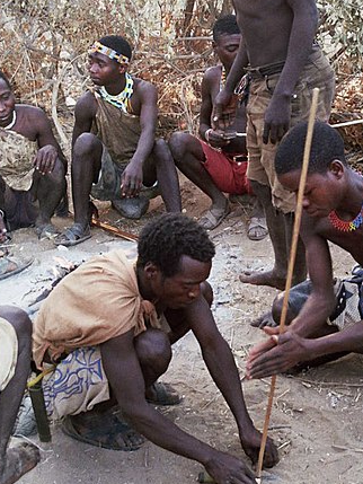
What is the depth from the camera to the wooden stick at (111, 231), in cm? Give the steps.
Edge pixels: (91, 220), (136, 241)
Physical span across the view ≈ 31.1 cm
Span in pixels = √((136 − 91)² + (241 − 220)²) = 50 px
Focal length ≈ 740 px
Distance from the camera = focal length × physical span ÷ span in pixels = 740 × 31.1 ÷ 50 = 460.3 cm
